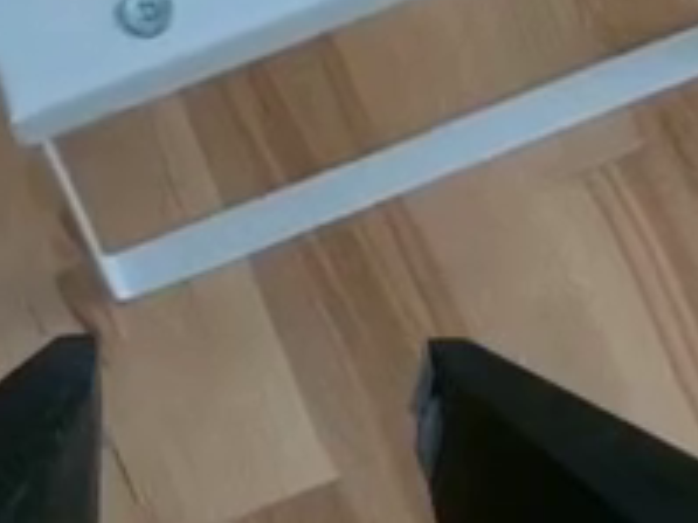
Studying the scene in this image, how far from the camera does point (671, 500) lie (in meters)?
0.08

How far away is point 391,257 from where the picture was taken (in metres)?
0.35

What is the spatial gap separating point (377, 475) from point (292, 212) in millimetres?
82

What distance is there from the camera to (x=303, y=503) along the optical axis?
0.33 meters

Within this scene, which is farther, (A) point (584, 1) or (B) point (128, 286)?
(A) point (584, 1)

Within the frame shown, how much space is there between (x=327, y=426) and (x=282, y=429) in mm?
13

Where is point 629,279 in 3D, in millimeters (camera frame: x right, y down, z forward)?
(81, 5, 358)

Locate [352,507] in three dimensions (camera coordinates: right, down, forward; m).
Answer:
(-0.001, 0.070, 0.334)

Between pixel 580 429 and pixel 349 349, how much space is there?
0.850 feet

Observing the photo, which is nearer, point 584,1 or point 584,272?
point 584,272

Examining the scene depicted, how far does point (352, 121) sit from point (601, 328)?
97 millimetres

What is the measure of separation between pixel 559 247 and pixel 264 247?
8.9 cm

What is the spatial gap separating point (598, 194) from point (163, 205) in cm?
13.4

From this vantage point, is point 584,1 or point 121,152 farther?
point 584,1

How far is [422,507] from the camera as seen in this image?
335 mm

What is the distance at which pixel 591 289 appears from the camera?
35.6 centimetres

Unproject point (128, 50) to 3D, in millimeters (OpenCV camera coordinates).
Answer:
(-39, -37, 198)

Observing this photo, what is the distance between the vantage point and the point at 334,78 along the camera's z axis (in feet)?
1.21

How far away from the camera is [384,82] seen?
0.37 meters

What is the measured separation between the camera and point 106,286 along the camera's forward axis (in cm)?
34.4

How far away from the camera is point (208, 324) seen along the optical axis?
0.34 metres
